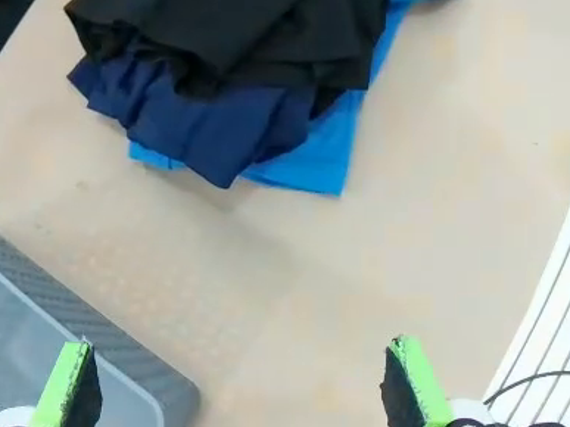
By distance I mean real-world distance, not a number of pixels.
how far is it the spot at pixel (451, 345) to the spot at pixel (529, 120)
About 0.208 meters
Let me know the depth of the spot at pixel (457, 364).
About 0.414 meters
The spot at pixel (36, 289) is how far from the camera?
About 0.377 meters
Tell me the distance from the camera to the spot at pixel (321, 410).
About 0.419 meters
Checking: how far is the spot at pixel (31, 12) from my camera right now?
About 0.527 meters
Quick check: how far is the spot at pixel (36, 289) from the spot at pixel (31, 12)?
About 0.338 meters
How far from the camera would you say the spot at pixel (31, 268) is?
About 0.436 meters
